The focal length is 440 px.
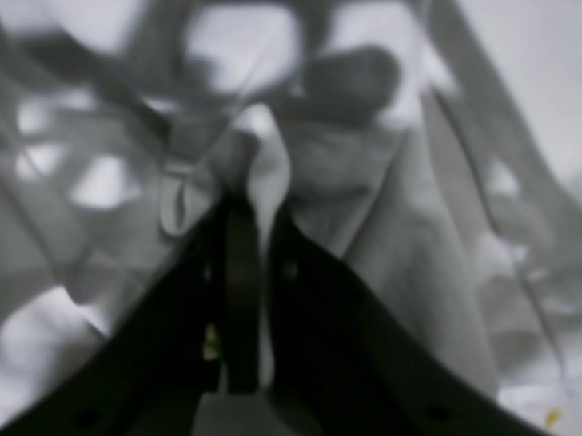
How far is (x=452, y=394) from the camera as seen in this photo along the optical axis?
0.06 meters

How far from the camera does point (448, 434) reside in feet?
0.17

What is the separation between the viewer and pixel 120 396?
0.185 ft

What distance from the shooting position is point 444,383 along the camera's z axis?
62mm
